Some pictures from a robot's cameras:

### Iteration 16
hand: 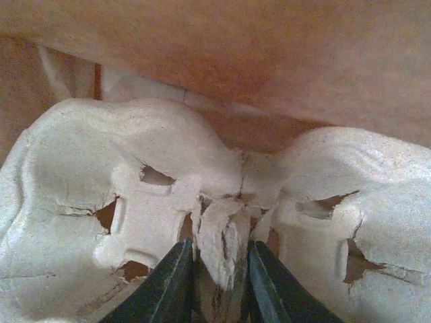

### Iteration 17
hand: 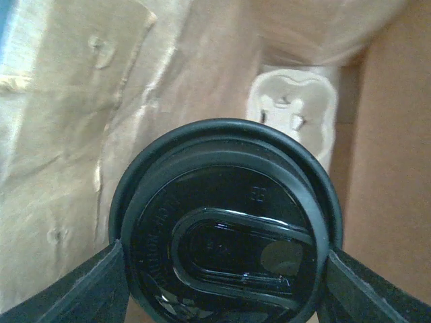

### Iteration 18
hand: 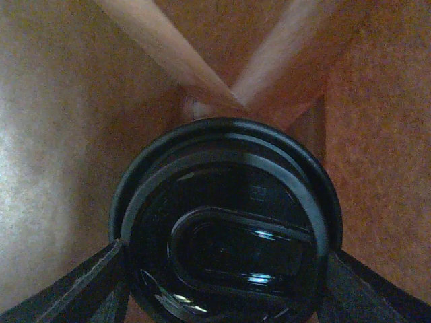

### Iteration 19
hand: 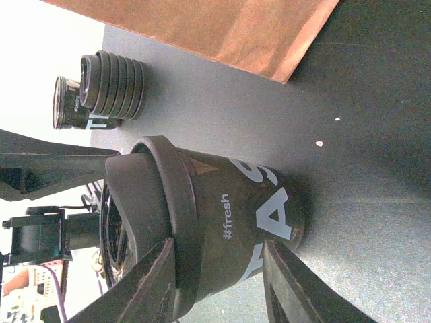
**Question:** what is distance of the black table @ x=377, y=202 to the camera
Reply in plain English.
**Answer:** 5.2 in.

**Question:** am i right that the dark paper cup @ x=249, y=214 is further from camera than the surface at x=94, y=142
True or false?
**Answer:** False

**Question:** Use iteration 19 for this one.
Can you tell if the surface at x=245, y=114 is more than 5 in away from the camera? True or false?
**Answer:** True

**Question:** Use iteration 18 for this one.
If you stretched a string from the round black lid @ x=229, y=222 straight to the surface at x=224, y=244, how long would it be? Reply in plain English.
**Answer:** Around 0.3 in.

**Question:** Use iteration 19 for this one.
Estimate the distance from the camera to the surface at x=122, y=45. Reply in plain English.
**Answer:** 18.8 in or so.

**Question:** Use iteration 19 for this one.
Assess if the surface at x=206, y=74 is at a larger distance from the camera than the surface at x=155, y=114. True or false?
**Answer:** False

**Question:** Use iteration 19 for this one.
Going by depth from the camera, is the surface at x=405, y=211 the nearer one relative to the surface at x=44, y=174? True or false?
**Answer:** True

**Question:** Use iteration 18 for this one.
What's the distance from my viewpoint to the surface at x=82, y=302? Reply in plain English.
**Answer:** Somewhere near 2.7 in.

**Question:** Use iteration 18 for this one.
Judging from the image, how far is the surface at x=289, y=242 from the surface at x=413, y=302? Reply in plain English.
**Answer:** It comes to 1.4 in.

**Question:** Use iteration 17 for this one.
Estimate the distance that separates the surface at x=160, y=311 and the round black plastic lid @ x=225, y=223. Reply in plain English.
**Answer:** The distance is about 1.5 in.

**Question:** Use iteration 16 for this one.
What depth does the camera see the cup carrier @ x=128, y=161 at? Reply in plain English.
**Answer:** Looks like 5.1 in.

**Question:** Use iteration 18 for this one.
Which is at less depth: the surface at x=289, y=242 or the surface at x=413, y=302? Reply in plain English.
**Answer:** The surface at x=413, y=302 is closest.

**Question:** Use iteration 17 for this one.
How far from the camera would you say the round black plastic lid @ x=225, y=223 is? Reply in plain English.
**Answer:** The camera is 3.3 in from the round black plastic lid @ x=225, y=223.

